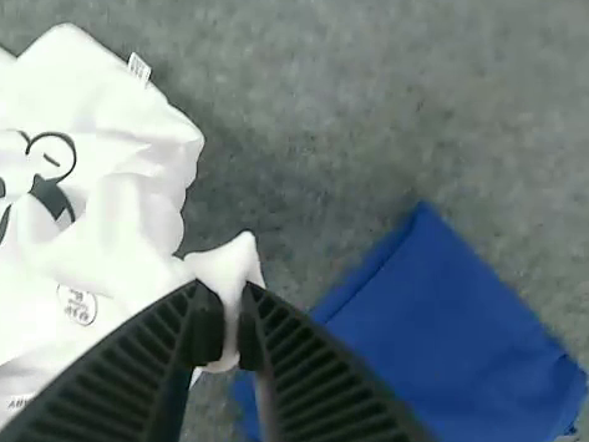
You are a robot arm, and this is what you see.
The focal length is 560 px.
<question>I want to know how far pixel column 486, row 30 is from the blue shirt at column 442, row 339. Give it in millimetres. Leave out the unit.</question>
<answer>203</answer>
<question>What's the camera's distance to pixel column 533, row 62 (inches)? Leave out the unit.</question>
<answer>15.3</answer>
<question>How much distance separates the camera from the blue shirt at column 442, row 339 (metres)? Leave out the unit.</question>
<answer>0.332</answer>
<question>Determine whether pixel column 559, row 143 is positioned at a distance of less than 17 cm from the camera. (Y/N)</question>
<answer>N</answer>
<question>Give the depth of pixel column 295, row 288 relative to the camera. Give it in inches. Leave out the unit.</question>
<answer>13.0</answer>
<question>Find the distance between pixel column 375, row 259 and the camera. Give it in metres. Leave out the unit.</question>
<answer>0.338</answer>
